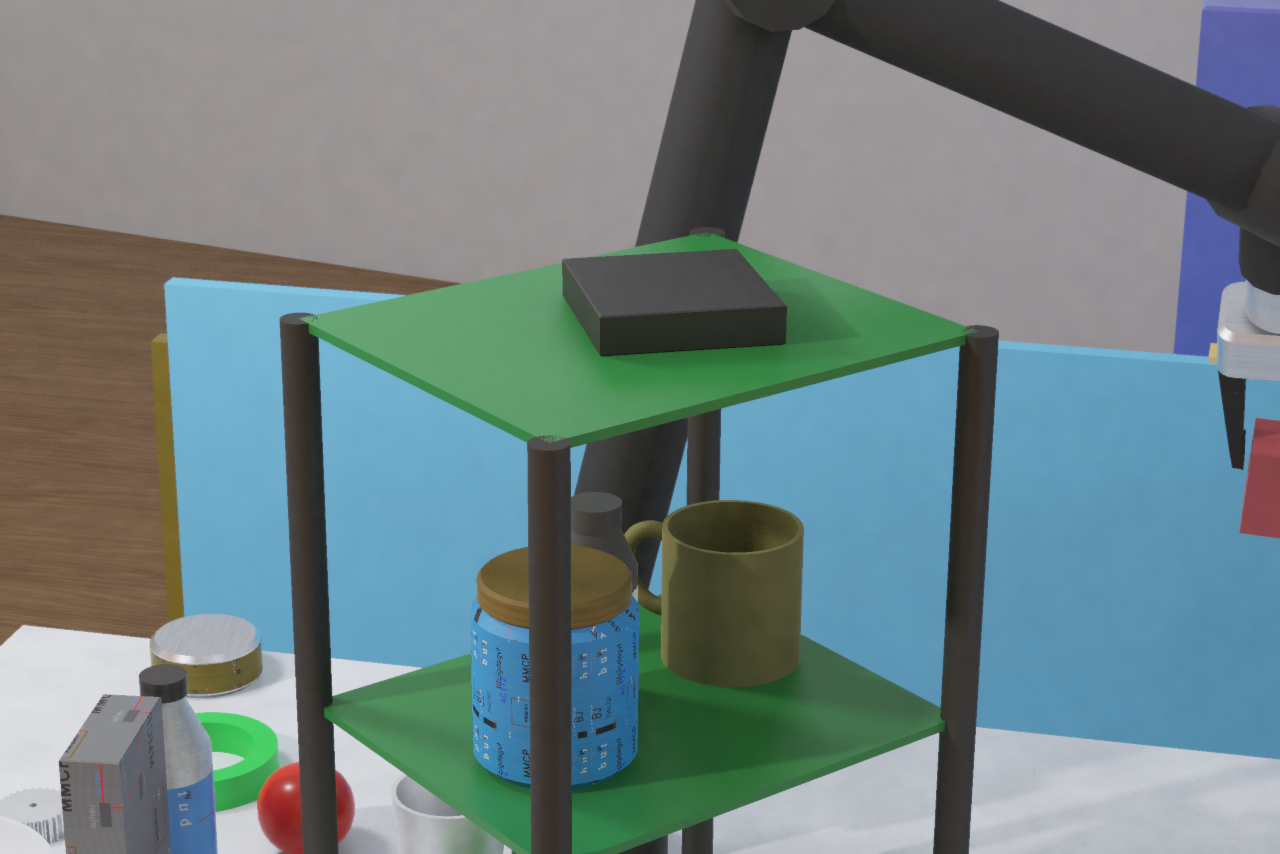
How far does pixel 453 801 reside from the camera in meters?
1.357

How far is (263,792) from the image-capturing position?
174.4cm

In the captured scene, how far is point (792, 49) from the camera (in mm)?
4844

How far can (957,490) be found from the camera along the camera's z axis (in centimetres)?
139.5

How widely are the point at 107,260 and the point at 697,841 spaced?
3996 mm

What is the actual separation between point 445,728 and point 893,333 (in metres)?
0.329

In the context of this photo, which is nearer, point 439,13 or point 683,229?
point 683,229

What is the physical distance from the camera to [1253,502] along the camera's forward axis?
1837mm

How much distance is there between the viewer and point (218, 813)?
5.946 feet

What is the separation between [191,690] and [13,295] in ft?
11.177

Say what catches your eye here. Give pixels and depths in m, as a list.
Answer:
- gear (36, 811): 1.776 m
- mug (727, 593): 1.462 m

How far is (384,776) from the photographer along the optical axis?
1.864 metres

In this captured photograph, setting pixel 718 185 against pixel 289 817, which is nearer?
pixel 718 185

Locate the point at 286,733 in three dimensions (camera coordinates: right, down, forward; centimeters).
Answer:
(-26.1, 22.7, 192.6)

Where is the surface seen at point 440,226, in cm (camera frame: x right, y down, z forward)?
(-40.6, -40.8, 529.4)

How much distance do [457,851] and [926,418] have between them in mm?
781

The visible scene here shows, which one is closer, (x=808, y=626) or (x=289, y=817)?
(x=289, y=817)

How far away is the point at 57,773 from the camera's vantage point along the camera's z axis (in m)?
1.865
